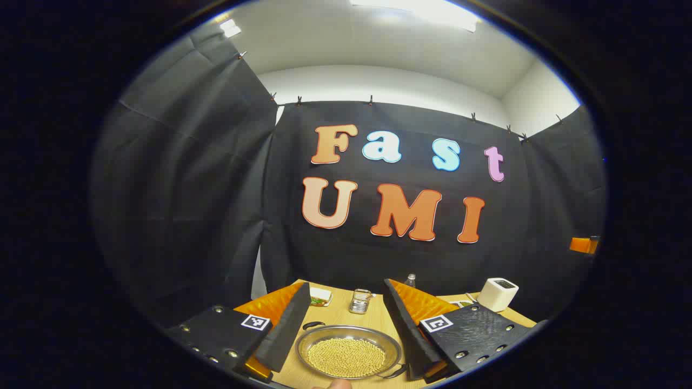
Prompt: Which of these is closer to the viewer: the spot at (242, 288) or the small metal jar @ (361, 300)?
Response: The small metal jar @ (361, 300), by the look of it.

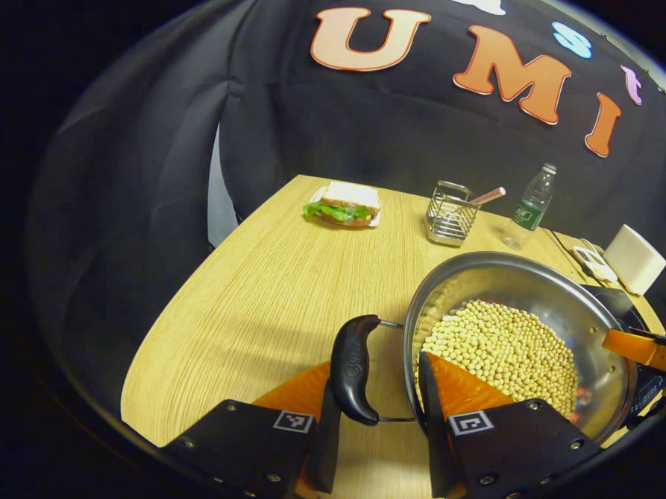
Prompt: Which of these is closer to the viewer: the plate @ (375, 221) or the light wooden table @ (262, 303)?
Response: The light wooden table, by the look of it.

